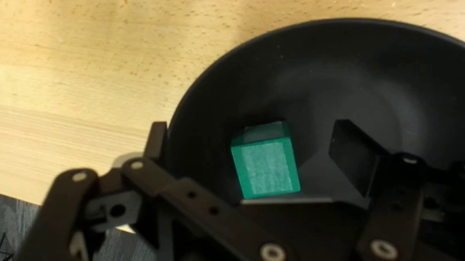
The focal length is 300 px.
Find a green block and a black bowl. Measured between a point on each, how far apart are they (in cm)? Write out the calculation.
Green block: pixel (261, 148), depth ≈ 18.5 cm
Black bowl: pixel (371, 71), depth ≈ 17.0 cm
Difference across the image ≈ 7.5 cm
Depth difference = 18.5 − 17.0 = 1.5 cm
Total distance = √(difference across the image² + depth difference²) = √(7.5² + 1.5²) = 7.6 cm
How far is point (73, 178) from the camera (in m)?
0.102
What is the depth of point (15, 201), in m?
1.986
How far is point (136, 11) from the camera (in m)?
0.211
